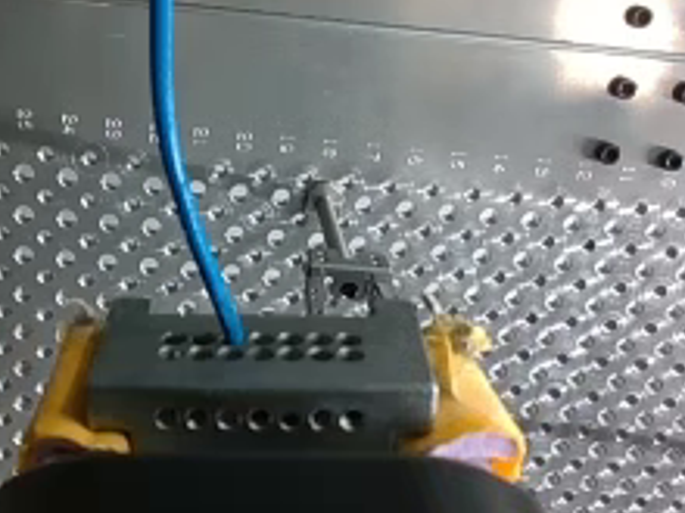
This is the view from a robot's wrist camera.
1. How far into the scene is the point at [646, 461], counting from the camera?
53.2cm.
2. the depth at the point at [421, 262]?
48.2cm.
3. How far back from the lens is the point at [646, 471]?
53.4cm.
4. Tell me if the point at [664, 352] is farther away than the point at [179, 32].
Yep.
5. How far does the camera sit from the point at [175, 309]?
47.4cm.
6. I want to know how far the point at [630, 212] is from the camera.
48.4cm.
